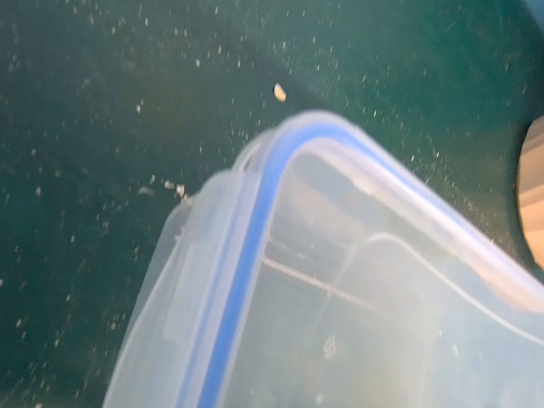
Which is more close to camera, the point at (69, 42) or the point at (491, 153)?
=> The point at (69, 42), I think.
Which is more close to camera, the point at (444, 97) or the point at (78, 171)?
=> The point at (78, 171), I think.
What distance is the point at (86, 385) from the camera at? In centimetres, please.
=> Its depth is about 11.9 cm.
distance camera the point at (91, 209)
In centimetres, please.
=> About 12.8 cm from the camera.
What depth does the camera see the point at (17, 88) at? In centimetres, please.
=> Maybe 12.0 cm.
